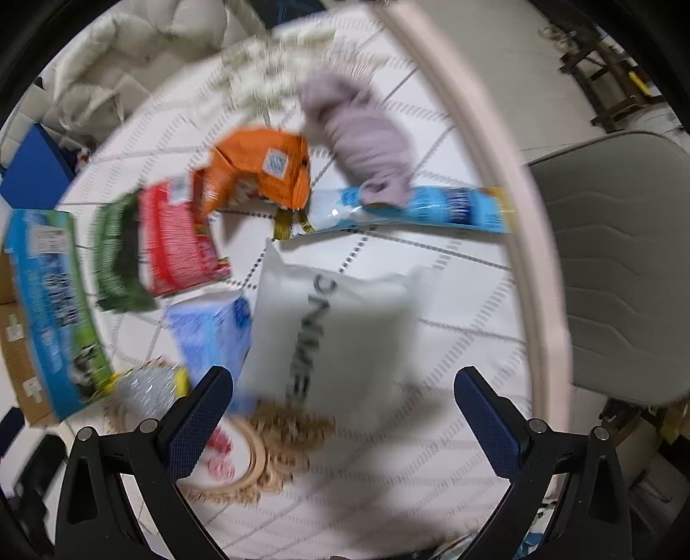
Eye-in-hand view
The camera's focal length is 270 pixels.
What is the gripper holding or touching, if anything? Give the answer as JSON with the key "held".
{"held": null}
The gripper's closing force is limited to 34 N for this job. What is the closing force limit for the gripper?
The gripper's closing force is limited to 34 N.
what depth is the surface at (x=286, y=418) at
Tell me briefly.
20.8 centimeters, roughly.
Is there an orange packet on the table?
Yes, there is.
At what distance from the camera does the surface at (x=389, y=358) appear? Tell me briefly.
Its depth is about 19.3 centimeters.
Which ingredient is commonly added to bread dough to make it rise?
Yeast
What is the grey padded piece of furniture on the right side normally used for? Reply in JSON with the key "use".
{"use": "sitting on"}
